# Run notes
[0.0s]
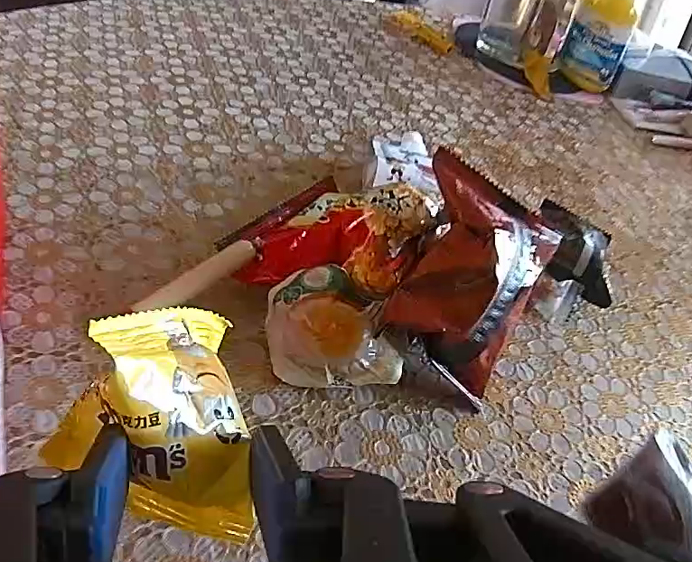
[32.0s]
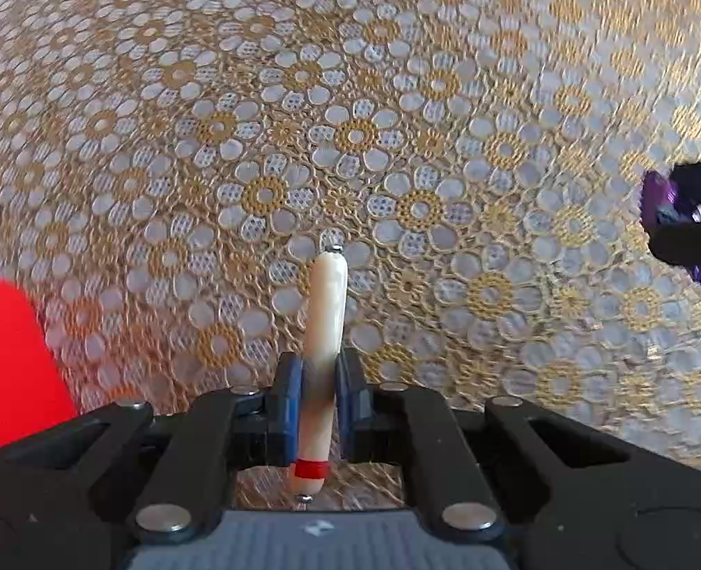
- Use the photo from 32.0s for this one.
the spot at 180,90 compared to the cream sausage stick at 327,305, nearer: cream sausage stick at 327,305
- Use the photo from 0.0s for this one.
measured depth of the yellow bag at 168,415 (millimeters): 132
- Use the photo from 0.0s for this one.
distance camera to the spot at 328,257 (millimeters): 321
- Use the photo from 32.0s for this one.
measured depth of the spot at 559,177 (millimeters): 208
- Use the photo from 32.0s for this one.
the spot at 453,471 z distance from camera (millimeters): 72
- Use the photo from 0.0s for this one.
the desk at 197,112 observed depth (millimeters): 449
